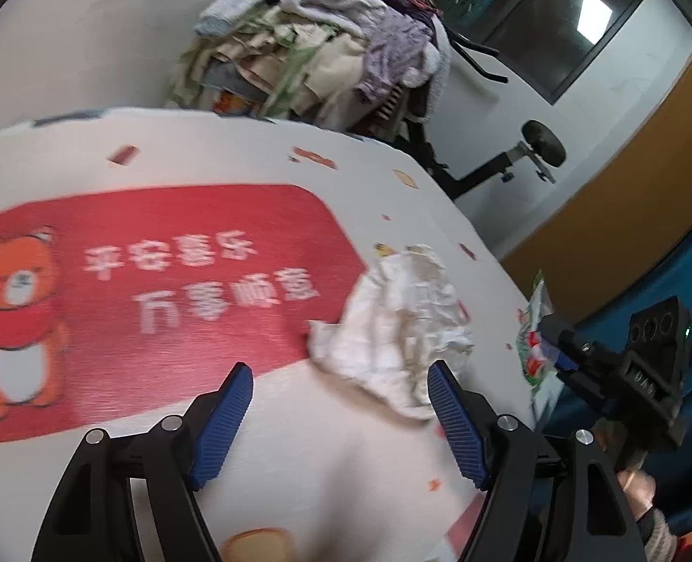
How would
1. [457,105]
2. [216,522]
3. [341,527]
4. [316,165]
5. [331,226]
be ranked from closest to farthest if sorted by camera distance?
[216,522] → [341,527] → [331,226] → [316,165] → [457,105]

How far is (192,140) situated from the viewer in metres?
0.263

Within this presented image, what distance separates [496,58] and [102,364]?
1.628 meters

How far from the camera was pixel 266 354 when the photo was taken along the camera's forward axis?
178 millimetres

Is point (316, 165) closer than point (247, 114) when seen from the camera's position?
Yes

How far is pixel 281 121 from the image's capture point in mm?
390

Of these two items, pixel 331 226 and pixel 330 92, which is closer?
pixel 331 226

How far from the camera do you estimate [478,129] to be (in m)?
1.118

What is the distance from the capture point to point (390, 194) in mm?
410

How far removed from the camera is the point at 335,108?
1.956 ft

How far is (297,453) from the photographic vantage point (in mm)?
149

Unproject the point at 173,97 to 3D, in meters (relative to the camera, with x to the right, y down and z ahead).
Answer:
(-0.537, -0.585, 0.671)

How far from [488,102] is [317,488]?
146.3cm

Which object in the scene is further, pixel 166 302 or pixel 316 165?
pixel 316 165

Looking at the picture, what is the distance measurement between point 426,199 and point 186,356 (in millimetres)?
442

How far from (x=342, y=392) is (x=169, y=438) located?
0.475 feet

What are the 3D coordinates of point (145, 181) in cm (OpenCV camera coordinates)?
(-17.3, -8.8, 20.0)

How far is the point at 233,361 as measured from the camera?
16.3cm

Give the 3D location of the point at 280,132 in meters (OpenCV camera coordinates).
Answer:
(-0.090, -0.206, 0.362)

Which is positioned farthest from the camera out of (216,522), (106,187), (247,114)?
(247,114)

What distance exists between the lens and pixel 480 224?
126.5 cm

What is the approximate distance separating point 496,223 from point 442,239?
1.001 metres

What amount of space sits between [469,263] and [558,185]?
3.283ft
